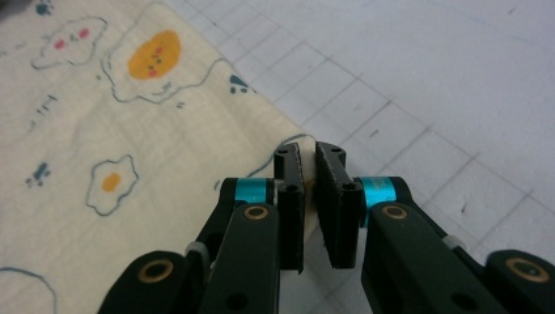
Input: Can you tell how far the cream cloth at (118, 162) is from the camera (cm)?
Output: The cream cloth at (118, 162) sits about 14.5 centimeters away.
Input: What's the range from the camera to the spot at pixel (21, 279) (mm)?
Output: 129 millimeters.
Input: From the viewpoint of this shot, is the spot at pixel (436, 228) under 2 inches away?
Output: No.
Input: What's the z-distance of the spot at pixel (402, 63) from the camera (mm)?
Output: 131 millimeters or so.
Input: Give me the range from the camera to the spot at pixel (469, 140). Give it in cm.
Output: 10.8 centimeters.
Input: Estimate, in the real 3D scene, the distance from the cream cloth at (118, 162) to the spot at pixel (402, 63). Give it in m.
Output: approx 0.147 meters
